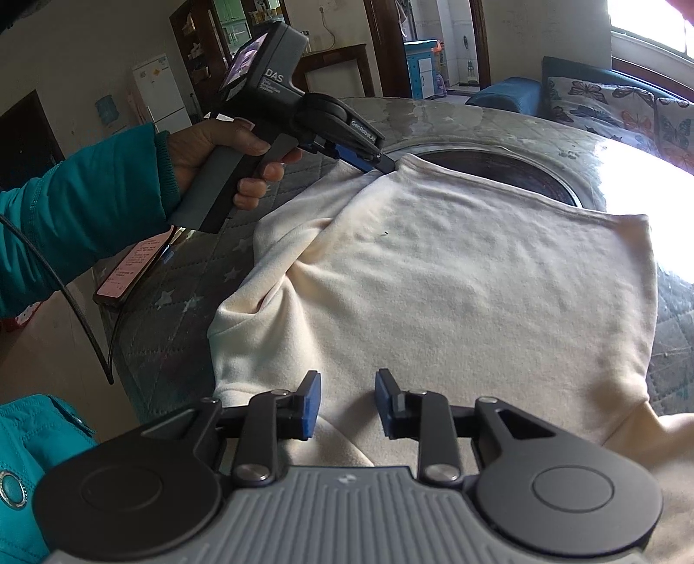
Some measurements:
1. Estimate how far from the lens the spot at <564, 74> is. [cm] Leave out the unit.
109.6
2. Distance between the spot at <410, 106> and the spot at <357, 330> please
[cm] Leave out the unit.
68.9
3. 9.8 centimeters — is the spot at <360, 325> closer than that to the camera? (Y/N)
N
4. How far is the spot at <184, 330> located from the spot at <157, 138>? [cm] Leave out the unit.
17.2
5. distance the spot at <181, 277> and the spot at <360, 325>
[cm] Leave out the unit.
22.0
